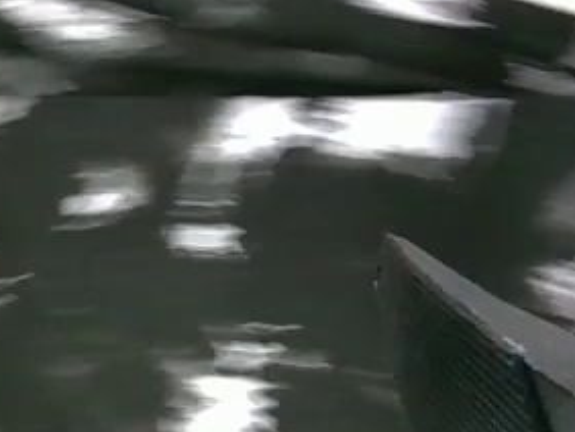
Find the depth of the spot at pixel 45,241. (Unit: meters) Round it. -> about 0.32 m
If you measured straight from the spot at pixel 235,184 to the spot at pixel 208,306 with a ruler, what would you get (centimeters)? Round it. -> about 5 cm
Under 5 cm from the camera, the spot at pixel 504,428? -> no
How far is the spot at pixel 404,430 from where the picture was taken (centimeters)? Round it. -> about 28 cm
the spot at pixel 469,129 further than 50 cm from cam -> no
